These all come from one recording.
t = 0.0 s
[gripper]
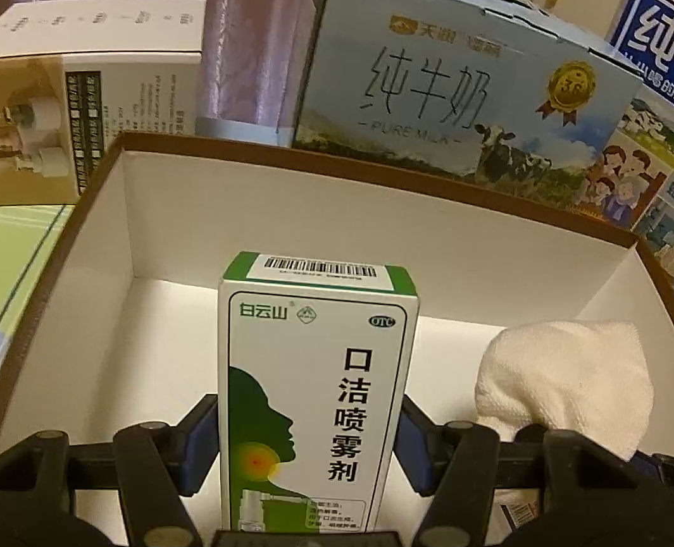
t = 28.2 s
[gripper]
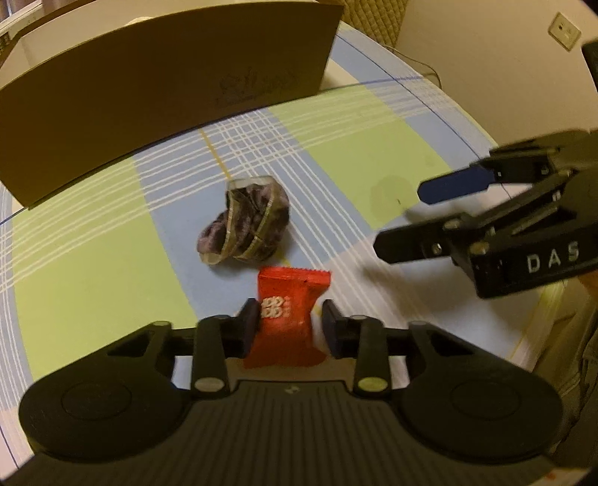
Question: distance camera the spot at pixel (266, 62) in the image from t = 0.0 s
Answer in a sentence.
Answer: The camera sees the spot at pixel (266, 62) in the image from t = 0.0 s at a depth of 47.9 in.

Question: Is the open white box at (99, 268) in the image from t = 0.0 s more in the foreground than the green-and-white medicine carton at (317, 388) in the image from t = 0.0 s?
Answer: No

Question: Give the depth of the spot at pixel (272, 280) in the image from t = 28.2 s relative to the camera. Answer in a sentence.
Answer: The spot at pixel (272, 280) in the image from t = 28.2 s is at a depth of 6.1 in.

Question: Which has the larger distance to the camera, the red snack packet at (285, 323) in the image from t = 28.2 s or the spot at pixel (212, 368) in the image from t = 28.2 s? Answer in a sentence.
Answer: Depth comparison of the red snack packet at (285, 323) in the image from t = 28.2 s and the spot at pixel (212, 368) in the image from t = 28.2 s: the farther is the red snack packet at (285, 323) in the image from t = 28.2 s.

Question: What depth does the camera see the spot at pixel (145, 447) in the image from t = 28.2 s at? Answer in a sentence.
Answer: From where the picture was taken, the spot at pixel (145, 447) in the image from t = 28.2 s is about 1.4 in away.

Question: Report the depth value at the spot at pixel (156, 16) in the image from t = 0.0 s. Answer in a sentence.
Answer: The z-distance from the camera to the spot at pixel (156, 16) in the image from t = 0.0 s is 11.9 in.

